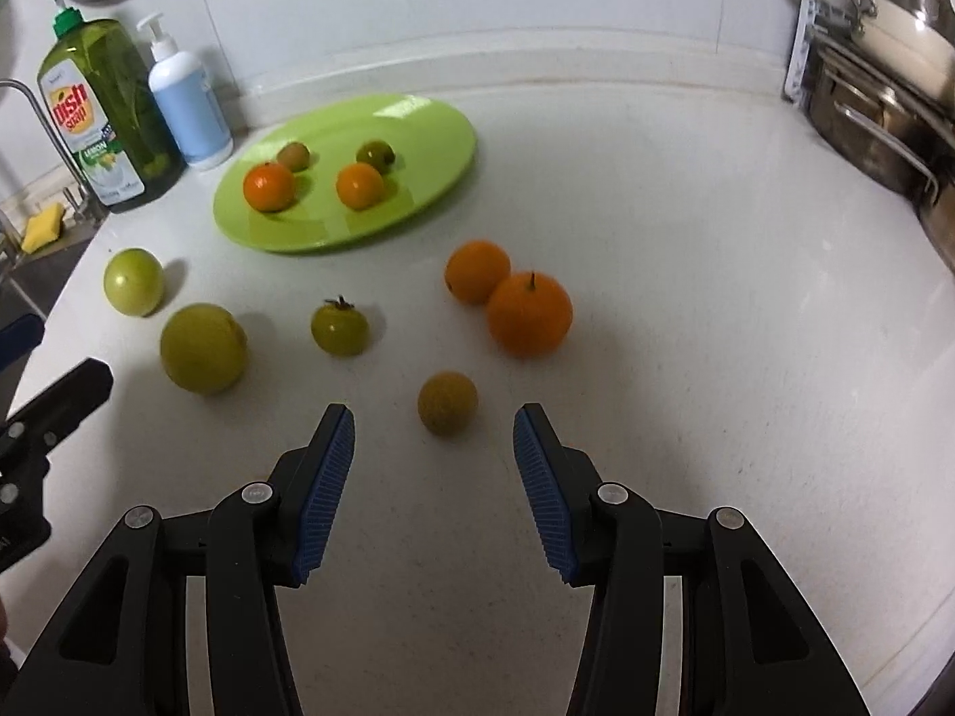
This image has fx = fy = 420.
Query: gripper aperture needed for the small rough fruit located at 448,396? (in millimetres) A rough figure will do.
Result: 27 mm
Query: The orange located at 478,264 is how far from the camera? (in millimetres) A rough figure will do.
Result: 212 mm
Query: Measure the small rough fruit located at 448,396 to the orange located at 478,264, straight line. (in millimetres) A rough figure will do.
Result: 73 mm
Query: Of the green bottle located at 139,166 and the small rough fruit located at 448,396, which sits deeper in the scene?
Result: the green bottle
